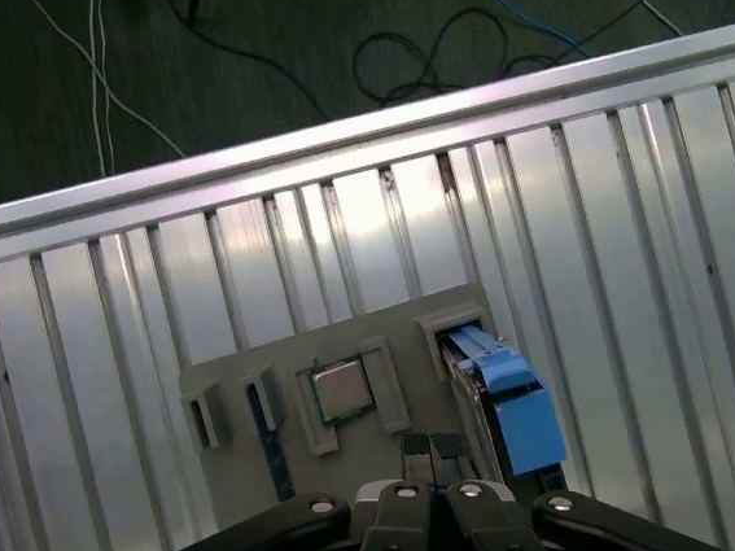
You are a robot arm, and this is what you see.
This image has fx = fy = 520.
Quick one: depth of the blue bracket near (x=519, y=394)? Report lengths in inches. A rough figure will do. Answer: 7in
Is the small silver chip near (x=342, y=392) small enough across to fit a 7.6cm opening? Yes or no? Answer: yes
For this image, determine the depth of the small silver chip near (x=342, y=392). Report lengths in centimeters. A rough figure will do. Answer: 32cm
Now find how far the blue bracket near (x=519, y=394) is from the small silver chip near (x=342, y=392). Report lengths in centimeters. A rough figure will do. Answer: 16cm
